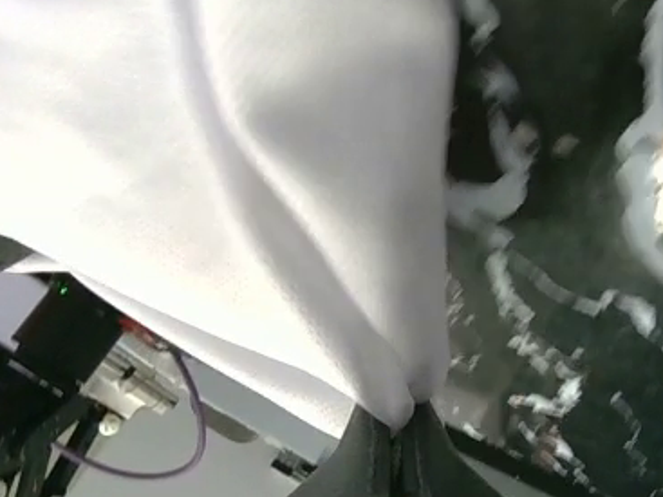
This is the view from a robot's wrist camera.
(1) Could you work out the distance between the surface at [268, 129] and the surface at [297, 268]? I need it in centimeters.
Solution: Approximately 2.8cm.
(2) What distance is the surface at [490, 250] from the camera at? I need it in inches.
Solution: Approximately 5.7in.
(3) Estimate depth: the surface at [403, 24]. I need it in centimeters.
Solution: Approximately 9.8cm.
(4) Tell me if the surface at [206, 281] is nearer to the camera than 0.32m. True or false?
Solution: True.
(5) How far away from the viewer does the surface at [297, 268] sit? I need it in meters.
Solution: Approximately 0.133m.
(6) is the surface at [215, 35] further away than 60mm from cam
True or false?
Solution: True.
